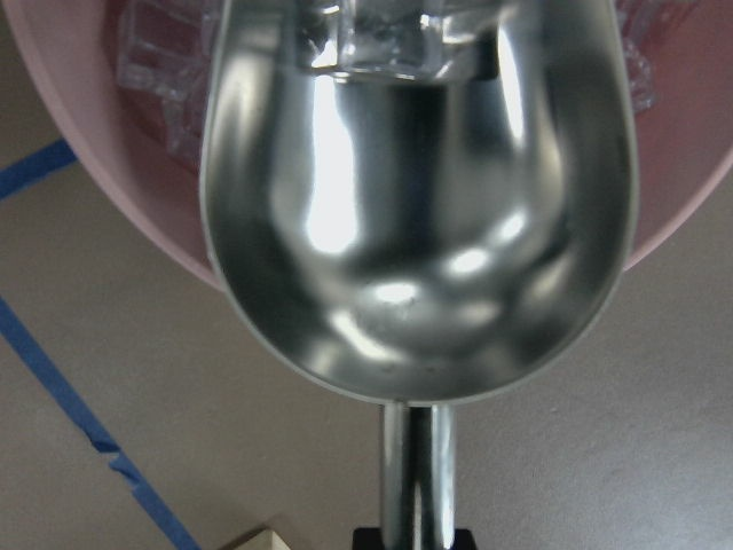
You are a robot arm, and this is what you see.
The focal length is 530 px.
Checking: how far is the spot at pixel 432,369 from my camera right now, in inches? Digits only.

4.8

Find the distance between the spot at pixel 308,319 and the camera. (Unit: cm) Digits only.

12.6

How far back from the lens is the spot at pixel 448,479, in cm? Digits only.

11.3

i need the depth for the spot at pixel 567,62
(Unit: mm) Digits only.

139

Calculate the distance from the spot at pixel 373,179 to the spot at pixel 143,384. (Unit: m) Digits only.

0.168

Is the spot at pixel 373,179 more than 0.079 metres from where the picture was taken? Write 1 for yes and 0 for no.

1

